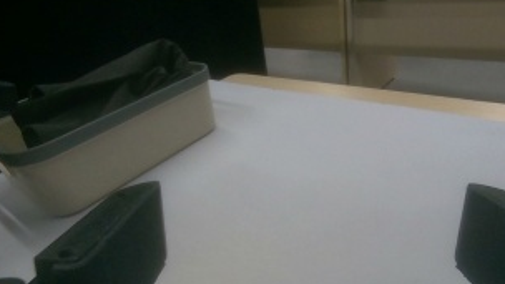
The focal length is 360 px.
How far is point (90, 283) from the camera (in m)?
0.064
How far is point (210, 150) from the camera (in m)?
0.479
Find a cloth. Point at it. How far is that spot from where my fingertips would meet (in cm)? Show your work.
Where the fingertips would meet: pixel (305, 202), depth ≈ 11.2 cm
Cloth: pixel (63, 105), depth ≈ 40.4 cm
Forward = object depth − fingertip depth = 40.4 − 11.2 = 29.2 cm
Right of the fingertips ≈ -24.8 cm
Down from the fingertips ≈ -8.8 cm
Total distance = √(forward² + right² + down²) = √(29.2² + (-24.8)² + (-8.8)²) = 39.3 cm
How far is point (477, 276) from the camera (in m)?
0.086
